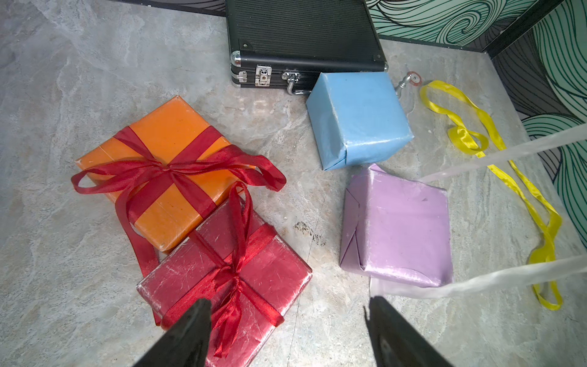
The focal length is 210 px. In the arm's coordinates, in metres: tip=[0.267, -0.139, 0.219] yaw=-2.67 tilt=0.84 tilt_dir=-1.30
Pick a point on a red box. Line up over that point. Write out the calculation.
Red box: pixel (273, 270)
Going straight down, the gripper lands at: (261, 283)
Error right in the image ≈ 0.012 m
Error up in the image ≈ 0.013 m
Image right, in the arm's axes = (cos(yaw), sin(yaw)) = (cos(-2.67), sin(-2.67)) = (-0.891, -0.454)
Image up, in the arm's axes = (-sin(yaw), cos(yaw)) = (0.454, -0.891)
Move = error right × image right + error up × image up = 0.012 × (-0.891, -0.454) + 0.013 × (0.454, -0.891) = (-0.005, -0.017) m
Target = tip + move = (0.267, -0.139) + (-0.005, -0.017) = (0.262, -0.156) m
Length of the move = √((-0.005)² + (-0.017)²) = 0.018 m
Already lined up (within 0.02 m)? 0.018 < 0.02, so yes
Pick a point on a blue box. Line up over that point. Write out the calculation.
Blue box: pixel (358, 120)
Going straight down, the gripper lands at: (261, 283)
Error right in the image ≈ 0.139 m
Error up in the image ≈ 0.214 m
Image right, in the arm's axes = (cos(yaw), sin(yaw)) = (cos(-2.67), sin(-2.67)) = (-0.891, -0.454)
Image up, in the arm's axes = (-sin(yaw), cos(yaw)) = (0.454, -0.891)
Move = error right × image right + error up × image up = 0.139 × (-0.891, -0.454) + 0.214 × (0.454, -0.891) = (-0.027, -0.254) m
Target = tip + move = (0.267, -0.139) + (-0.027, -0.254) = (0.240, -0.393) m
Length of the move = √((-0.027)² + (-0.254)²) = 0.255 m
Already lined up (within 0.02 m)? 0.255 ≥ 0.02, so no
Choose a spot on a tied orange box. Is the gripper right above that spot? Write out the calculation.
Tied orange box: pixel (169, 127)
Going straight down, the gripper lands at: (261, 283)
Error right in the image ≈ -0.121 m
Error up in the image ≈ 0.166 m
Image right, in the arm's axes = (cos(yaw), sin(yaw)) = (cos(-2.67), sin(-2.67)) = (-0.891, -0.454)
Image up, in the arm's axes = (-sin(yaw), cos(yaw)) = (0.454, -0.891)
Move = error right × image right + error up × image up = -0.121 × (-0.891, -0.454) + 0.166 × (0.454, -0.891) = (0.183, -0.093) m
Target = tip + move = (0.267, -0.139) + (0.183, -0.093) = (0.450, -0.232) m
Length of the move = √(0.183² + (-0.093)²) = 0.205 m
Lined up (within 0.02 m)? 0.205 ≥ 0.02, so no
